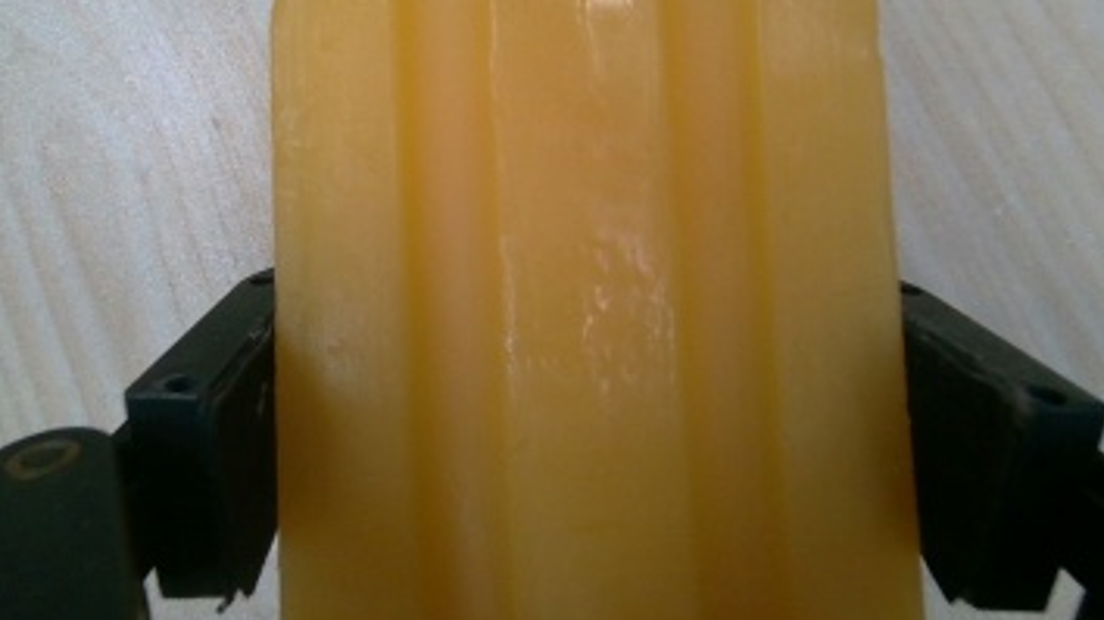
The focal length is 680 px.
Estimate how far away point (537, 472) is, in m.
0.064
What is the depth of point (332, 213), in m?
0.072
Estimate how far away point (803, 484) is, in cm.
6.5
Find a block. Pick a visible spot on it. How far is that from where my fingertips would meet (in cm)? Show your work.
Where the fingertips would meet: at (557, 288), depth ~ 11.2 cm
Block: at (594, 281), depth ~ 7.5 cm
Forward = object depth - fingertip depth = 7.5 - 11.2 = -3.7 cm
Right of the fingertips ~ 0.1 cm
Down from the fingertips ~ -0.3 cm
Total distance = sqrt(forward**2 + right**2 + down**2) = sqrt((-3.7)**2 + 0.1**2 + (-0.3)**2) = 3.7 cm
